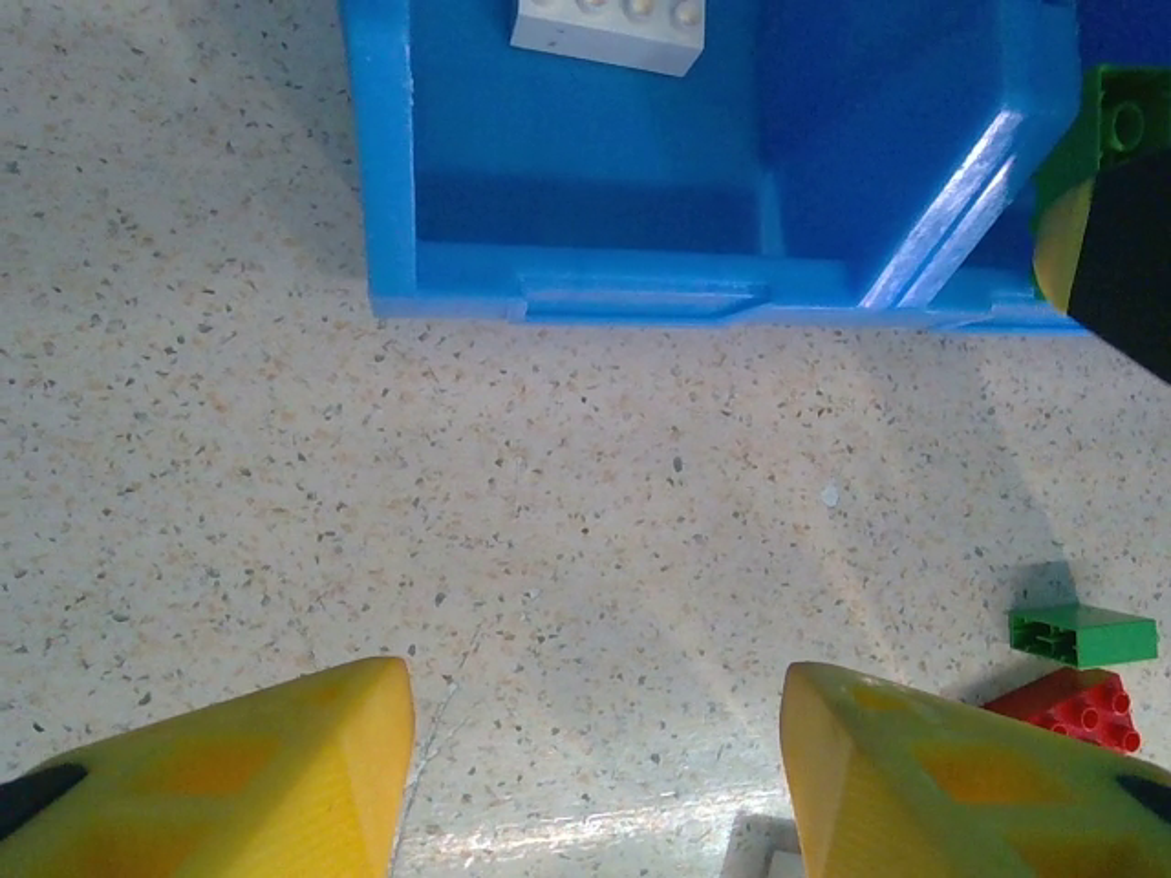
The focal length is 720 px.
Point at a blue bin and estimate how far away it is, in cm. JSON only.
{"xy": [831, 169], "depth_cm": 22.5}
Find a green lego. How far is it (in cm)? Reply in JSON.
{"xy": [1074, 635], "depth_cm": 26.7}
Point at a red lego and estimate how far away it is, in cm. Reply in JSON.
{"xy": [1084, 705], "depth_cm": 27.5}
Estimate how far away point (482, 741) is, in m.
0.238
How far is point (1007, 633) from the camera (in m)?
0.291
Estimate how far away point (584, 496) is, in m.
0.249
